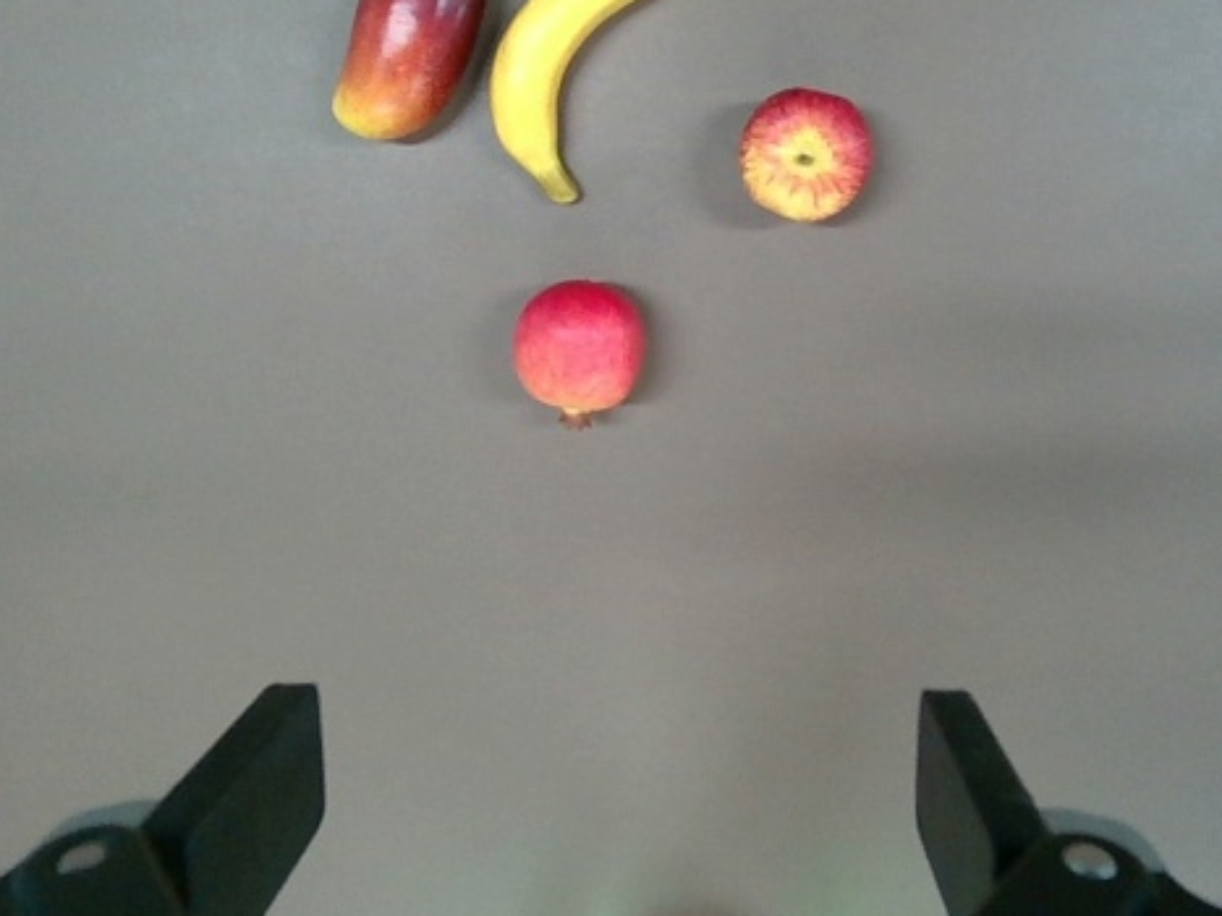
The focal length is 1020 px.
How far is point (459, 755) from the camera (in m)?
0.696
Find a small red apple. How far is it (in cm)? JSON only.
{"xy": [807, 153], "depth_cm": 55.2}
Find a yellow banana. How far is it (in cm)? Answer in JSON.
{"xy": [584, 19], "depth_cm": 57.4}
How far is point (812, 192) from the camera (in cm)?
55.4
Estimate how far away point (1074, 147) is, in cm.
60.3
